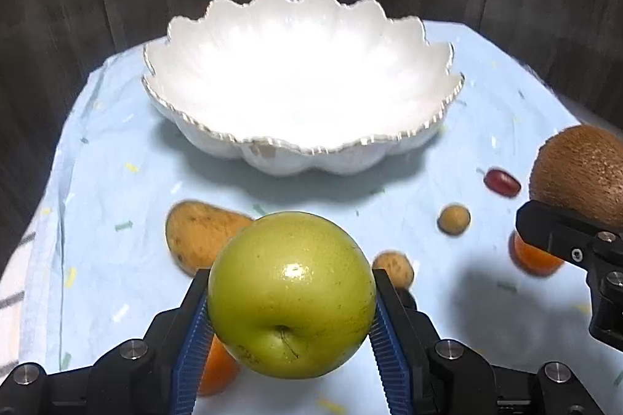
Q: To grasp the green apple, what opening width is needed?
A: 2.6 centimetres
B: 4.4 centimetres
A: B
